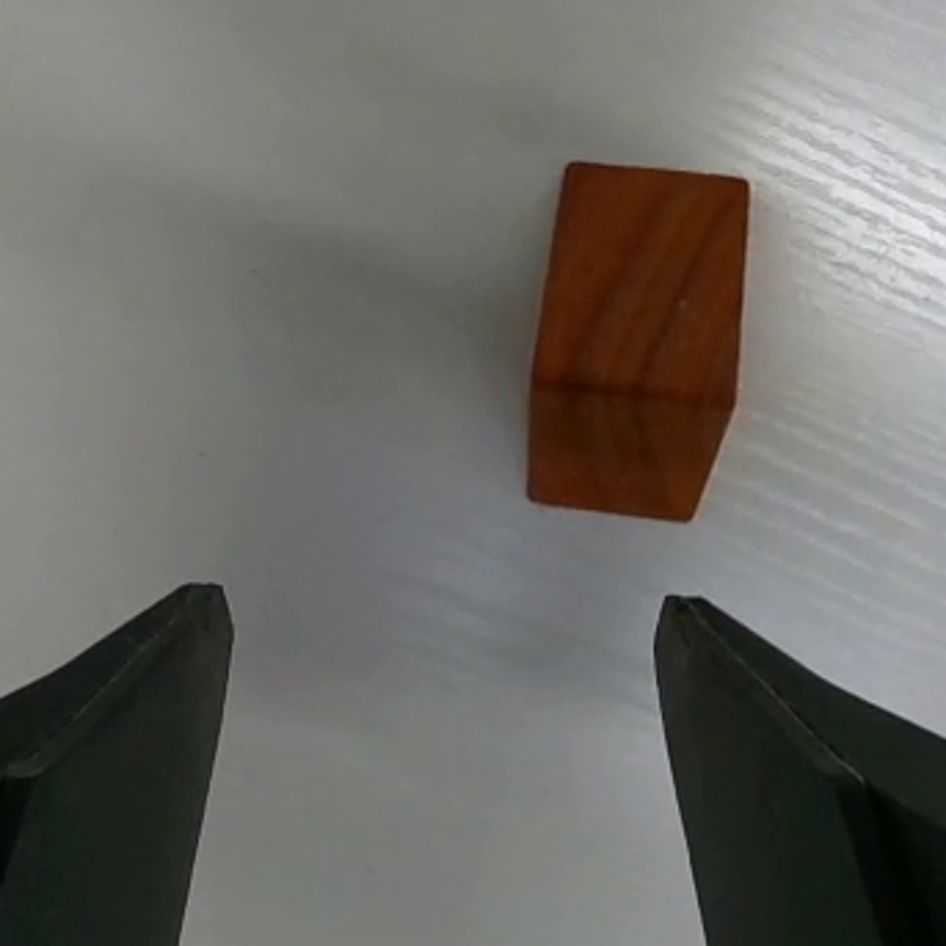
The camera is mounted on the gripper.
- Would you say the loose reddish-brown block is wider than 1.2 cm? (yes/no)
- Yes
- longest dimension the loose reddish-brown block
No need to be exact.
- 5 cm
